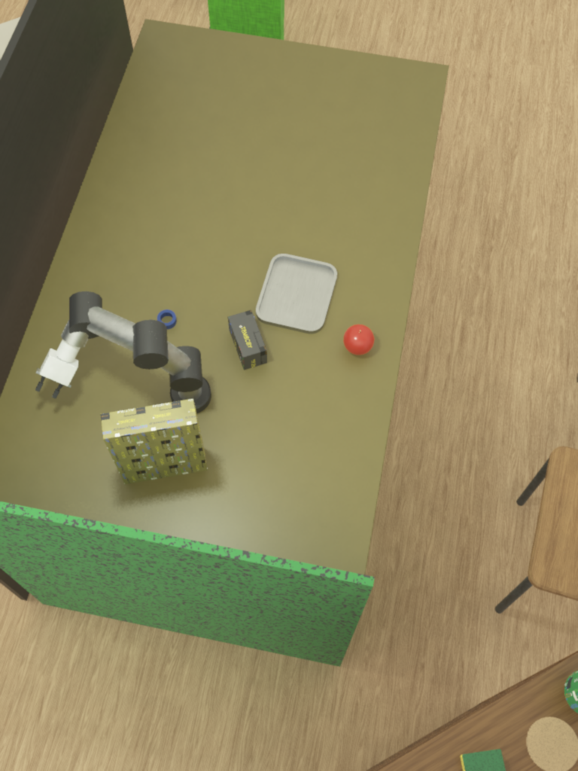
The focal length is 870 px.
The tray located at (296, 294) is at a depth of 7.5 feet.
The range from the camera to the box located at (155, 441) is 6.1 feet.
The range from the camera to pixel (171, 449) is 6.3 feet.
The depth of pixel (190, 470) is 6.8 feet.
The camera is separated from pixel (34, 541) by 6.6 feet.
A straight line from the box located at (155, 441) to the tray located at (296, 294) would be 2.1 feet long.
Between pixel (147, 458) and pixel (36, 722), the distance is 4.0 feet.
